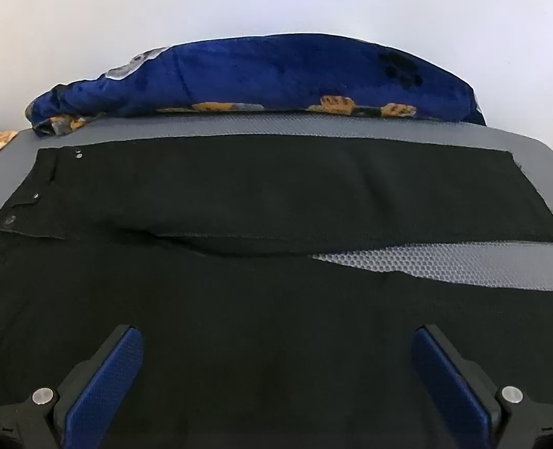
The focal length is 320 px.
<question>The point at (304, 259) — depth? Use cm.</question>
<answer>27.4</answer>
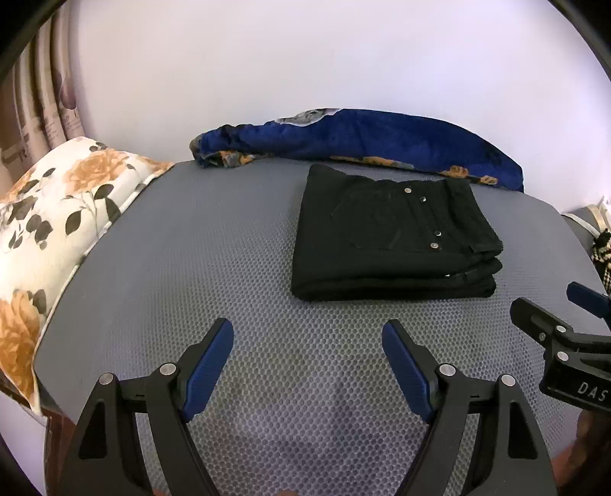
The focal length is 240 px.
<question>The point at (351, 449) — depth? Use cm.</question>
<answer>13.7</answer>
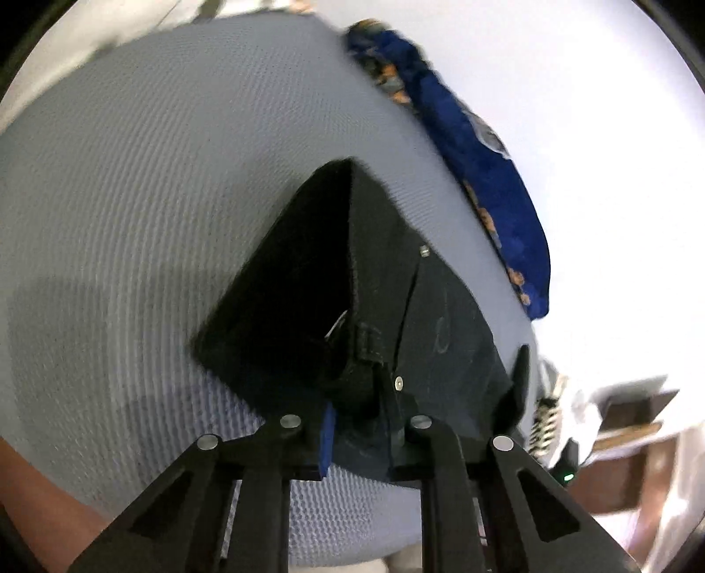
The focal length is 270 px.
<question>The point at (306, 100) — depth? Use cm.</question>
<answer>23.1</answer>
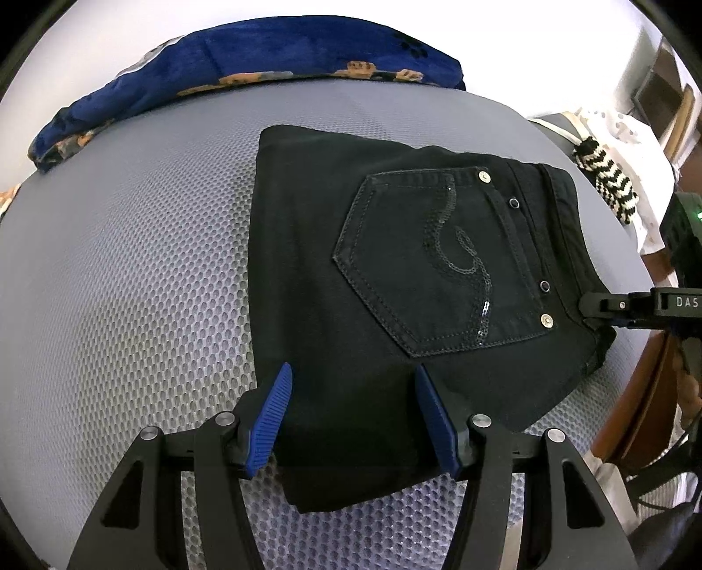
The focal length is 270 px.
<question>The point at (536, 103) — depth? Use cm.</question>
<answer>50.9</answer>
